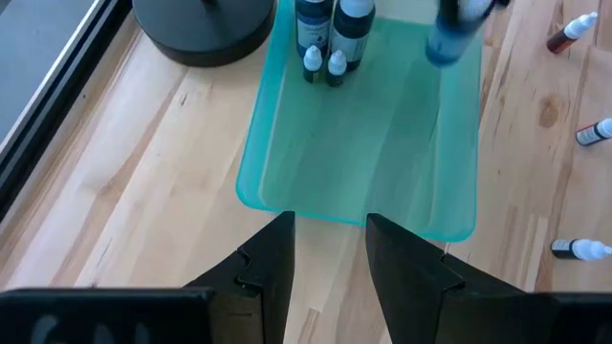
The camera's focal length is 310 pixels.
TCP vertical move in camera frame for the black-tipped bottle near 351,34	up
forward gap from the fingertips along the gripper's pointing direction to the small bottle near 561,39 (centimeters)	26.1
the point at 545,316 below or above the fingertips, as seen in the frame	below
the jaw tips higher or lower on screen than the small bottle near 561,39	lower
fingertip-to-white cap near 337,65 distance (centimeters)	22.5
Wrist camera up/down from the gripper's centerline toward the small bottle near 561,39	up
